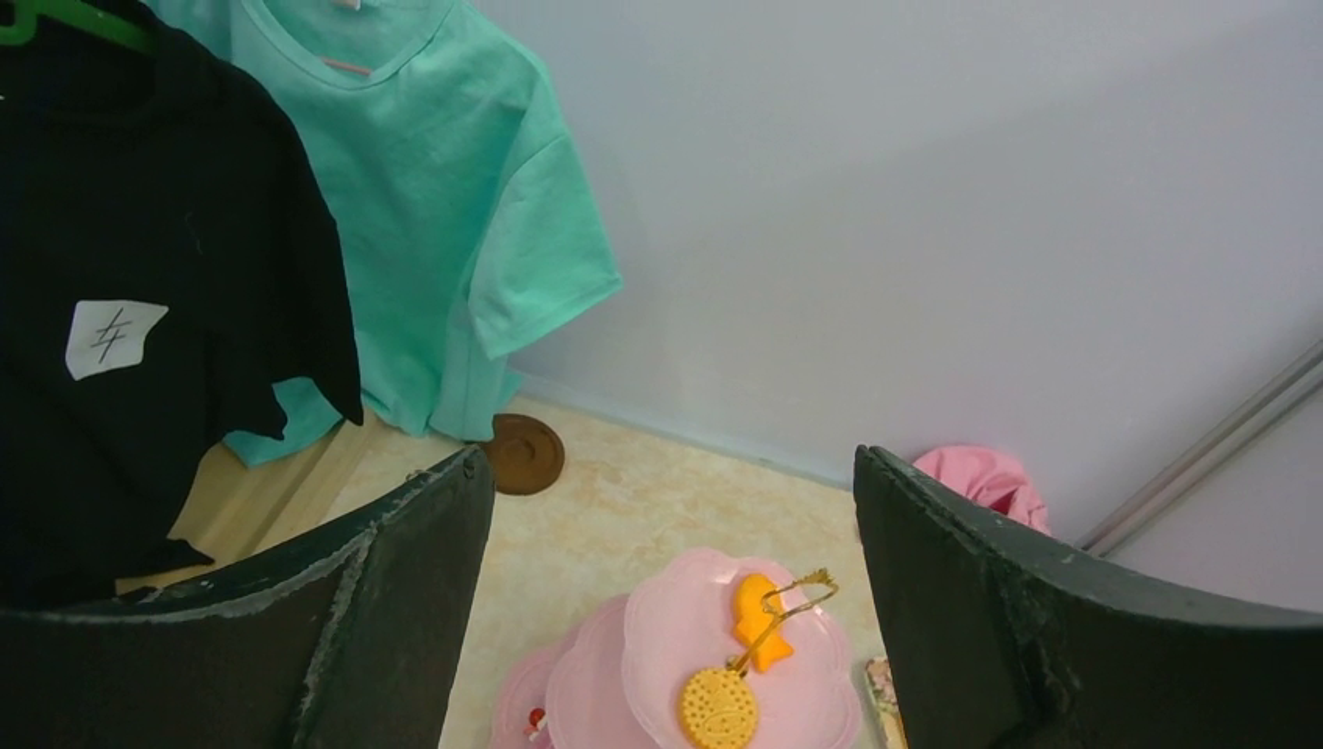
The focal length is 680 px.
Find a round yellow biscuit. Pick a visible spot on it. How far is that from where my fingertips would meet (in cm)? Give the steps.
Where the fingertips would meet: at (672, 462), depth ≈ 14.9 cm
Round yellow biscuit: at (718, 709), depth ≈ 38.6 cm
Forward = object depth - fingertip depth = 38.6 - 14.9 = 23.7 cm
Right of the fingertips ≈ 2.6 cm
Down from the fingertips ≈ 17.3 cm
Straight-line distance = sqrt(forward^2 + right^2 + down^2) = sqrt(23.7^2 + 2.6^2 + 17.3^2) = 29.5 cm
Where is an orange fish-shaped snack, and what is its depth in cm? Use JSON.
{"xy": [774, 651], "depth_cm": 42.0}
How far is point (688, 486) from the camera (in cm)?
80.4
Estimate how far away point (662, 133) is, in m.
0.66
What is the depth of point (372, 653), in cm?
8.9
